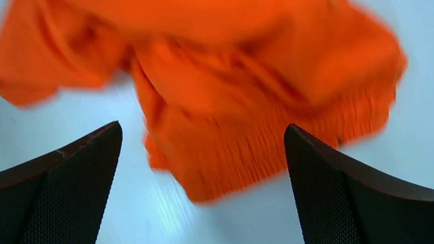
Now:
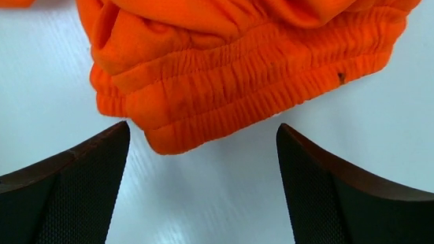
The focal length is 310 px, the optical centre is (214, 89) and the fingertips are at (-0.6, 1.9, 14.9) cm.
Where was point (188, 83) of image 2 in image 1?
[216, 152]
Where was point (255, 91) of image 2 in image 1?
[267, 156]
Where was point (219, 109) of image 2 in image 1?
[237, 169]
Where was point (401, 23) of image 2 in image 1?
[389, 96]
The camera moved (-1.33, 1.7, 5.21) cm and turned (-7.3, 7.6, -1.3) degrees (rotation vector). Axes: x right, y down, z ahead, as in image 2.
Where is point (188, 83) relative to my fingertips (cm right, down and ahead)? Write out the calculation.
In image 1: (216, 152)
Lens distortion: small
Without the rotation = (216, 152) rotated by (7.3, -7.6, 1.3) degrees = (174, 112)
Shift in y = 112 - 83 = 29 px
Pixels from centre = 112 - 89 = 23 px
Depth = (focal length * move down - pixels from centre * move ahead) / shift = (310 * 1.7 - 23 * 5.21) / 29 = (527 - 119.83) / 29 = 407.17 / 29 = 14.0 cm
Right of the camera = (x - centre x) * depth / focal length = (188 - 214) * 14.0 / 310 = -1.2 cm
Down from the camera = (y - centre y) * depth / focal length = (83 - 89) * 14.0 / 310 = -0.3 cm
Offset = (right, down, depth) - fingertips = (-1.2, -0.3, 14.0) - (-0.6, 1.9, 14.9) = (-0.6, -2.2, -0.9) cm
If I closed now, would that point be between the fingertips? no
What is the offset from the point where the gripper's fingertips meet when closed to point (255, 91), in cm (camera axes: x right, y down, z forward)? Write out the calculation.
In image 1: (267, 156)
Lens distortion: small
Without the rotation = (267, 156) rotated by (7.3, -7.6, 1.3) degrees = (224, 116)
Shift in x = 224 - 255 = -31 px
Pixels from centre = 224 - 214 = 10 px
Depth = (focal length * move right - pixels from centre * move ahead) / shift = (310 * (-1.33) - 10 * 5.21) / (-31) = (-412.3 - 52.1) / (-31) = -464.4 / (-31) = 15.0 cm
Right of the camera = (x - centre x) * depth / focal length = (255 - 214) * 15.0 / 310 = 2.0 cm
Down from the camera = (y - centre y) * depth / focal length = (91 - 89) * 15.0 / 310 = 0.1 cm
Offset = (right, down, depth) - fingertips = (2.0, 0.1, 15.0) - (-0.6, 1.9, 14.9) = (2.6, -1.8, 0.1) cm
If I closed now, would that point be between the fingertips? maybe
